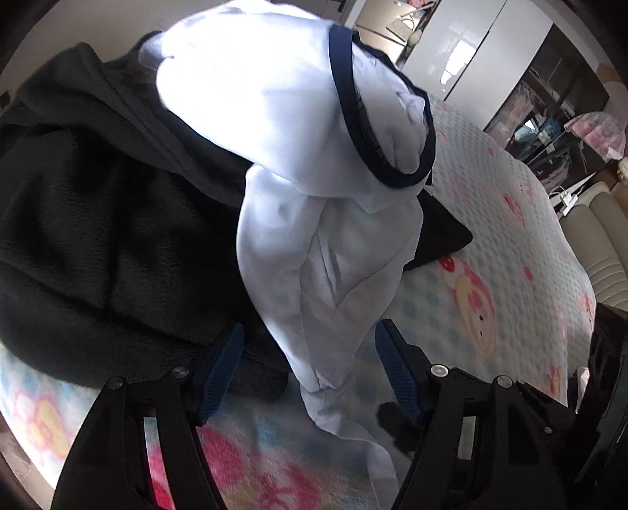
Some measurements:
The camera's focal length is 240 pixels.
Q: Point (x=267, y=403) nearer to the lens than point (x=442, y=265)?
A: Yes
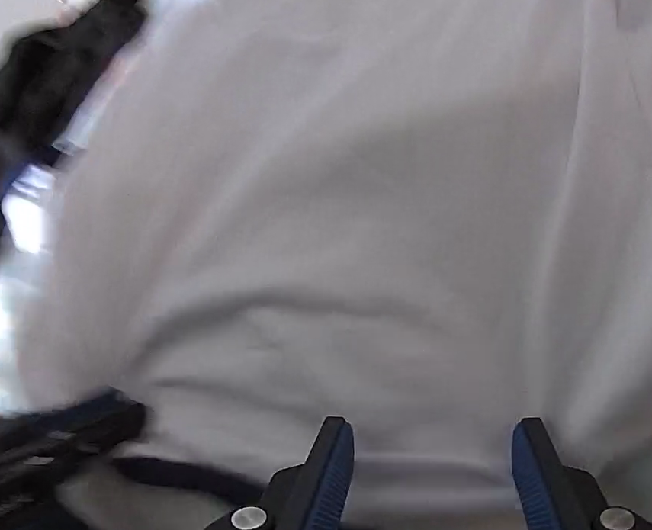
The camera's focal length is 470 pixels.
Q: Point (x=438, y=173) nearer to the lens than point (x=247, y=78)?
A: Yes
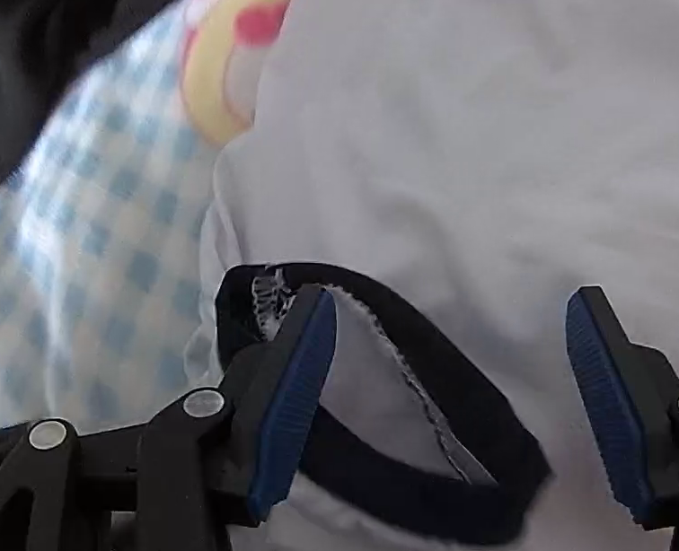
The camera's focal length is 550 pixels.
Q: Point (x=277, y=460) nearer to the lens than point (x=567, y=29)?
A: Yes
